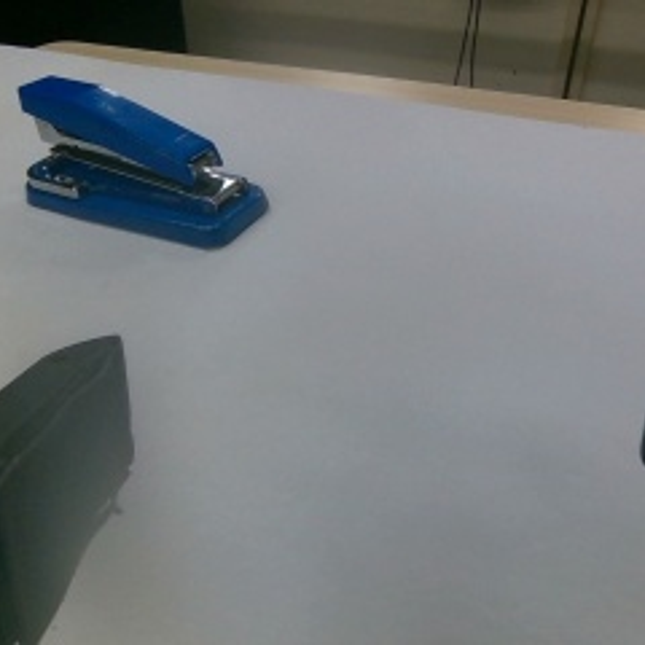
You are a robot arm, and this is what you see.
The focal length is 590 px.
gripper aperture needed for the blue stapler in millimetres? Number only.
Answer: 57
